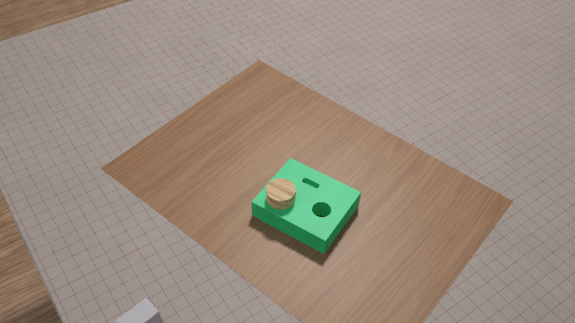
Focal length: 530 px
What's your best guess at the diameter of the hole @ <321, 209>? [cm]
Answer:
2.3 cm.
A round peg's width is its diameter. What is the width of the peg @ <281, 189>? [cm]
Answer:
3.5 cm.
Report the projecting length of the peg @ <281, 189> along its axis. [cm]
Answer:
1.6 cm.
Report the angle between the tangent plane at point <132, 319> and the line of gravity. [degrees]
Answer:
90°.
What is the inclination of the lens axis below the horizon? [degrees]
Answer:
47°.
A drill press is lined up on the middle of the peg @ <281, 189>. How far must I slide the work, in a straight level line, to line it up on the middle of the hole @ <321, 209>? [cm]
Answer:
5.1 cm.
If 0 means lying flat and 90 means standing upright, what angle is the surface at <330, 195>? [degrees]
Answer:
0°.
